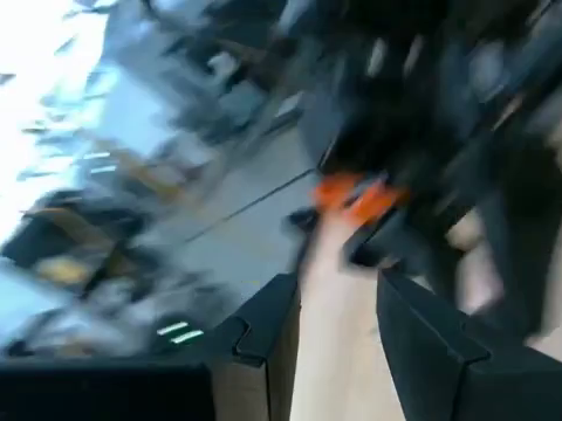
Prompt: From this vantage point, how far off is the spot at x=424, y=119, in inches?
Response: I'd say 6.9 in.

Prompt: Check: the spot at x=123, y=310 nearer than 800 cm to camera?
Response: yes

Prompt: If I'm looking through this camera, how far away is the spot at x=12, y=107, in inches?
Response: I'd say 143.4 in.

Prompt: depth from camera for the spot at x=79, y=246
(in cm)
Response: Depth: 333.2 cm.

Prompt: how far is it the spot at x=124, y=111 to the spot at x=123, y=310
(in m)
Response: roughly 2.053 m

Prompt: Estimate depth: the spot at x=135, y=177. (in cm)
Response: The camera is 398.7 cm from the spot at x=135, y=177.

